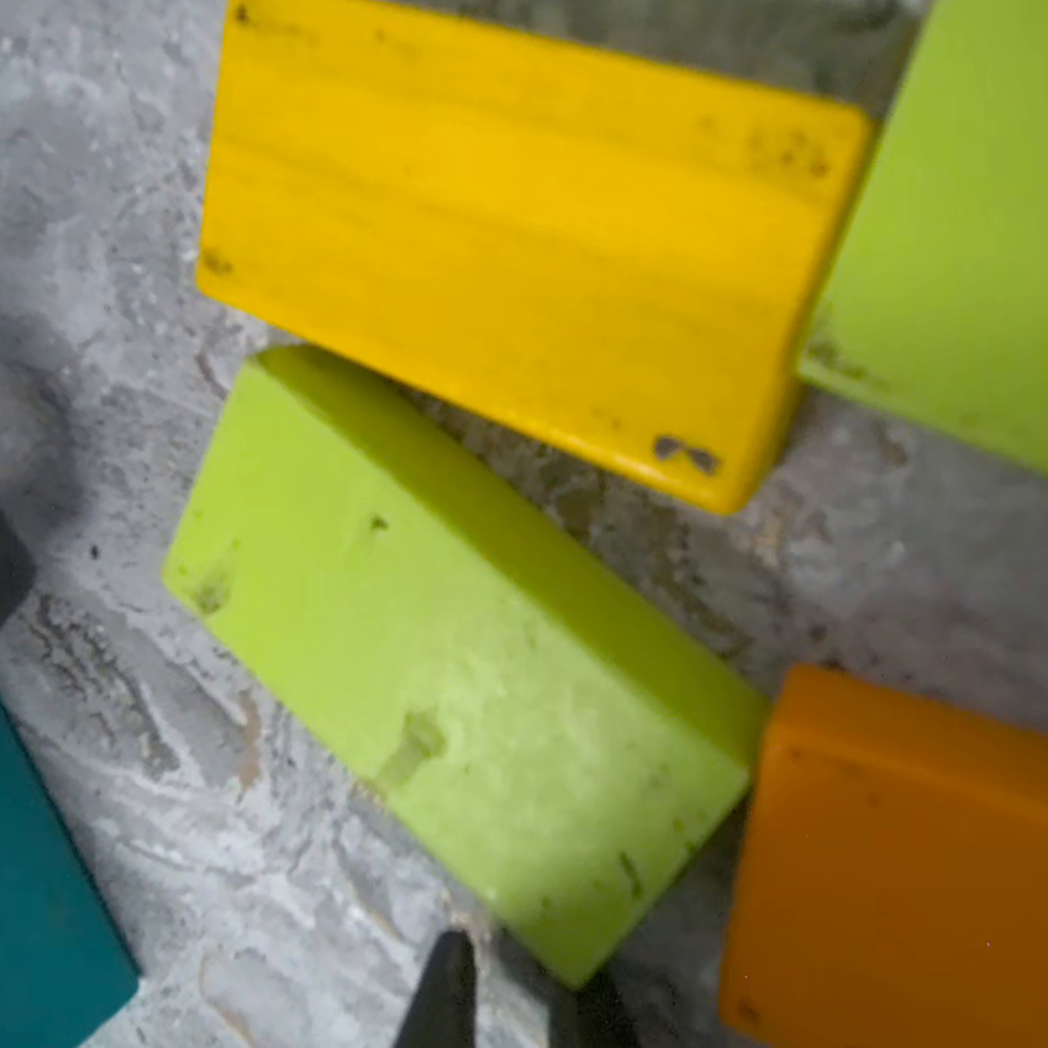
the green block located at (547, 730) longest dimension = 6.1 centimetres
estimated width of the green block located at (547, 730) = 3.2 centimetres
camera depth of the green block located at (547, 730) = 7.6 centimetres
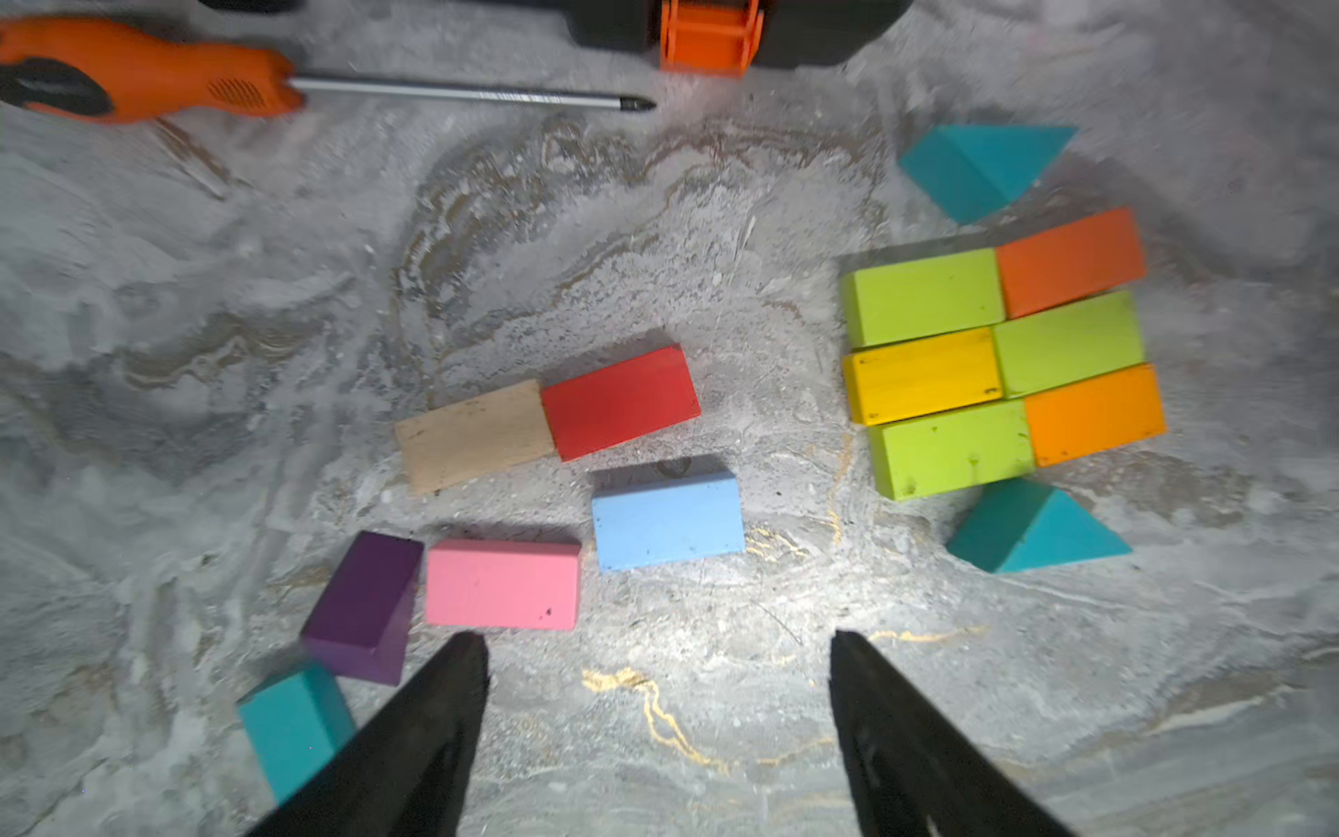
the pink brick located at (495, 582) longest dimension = 6.1 centimetres
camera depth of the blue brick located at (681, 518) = 19.1 centimetres
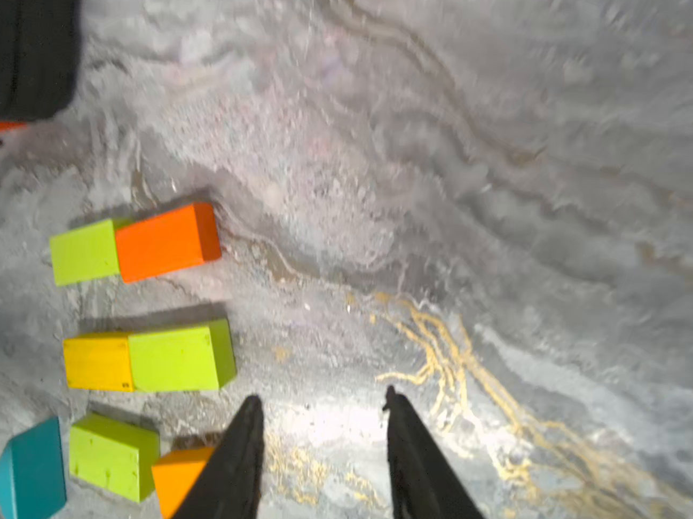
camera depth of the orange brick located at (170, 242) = 18.8 centimetres
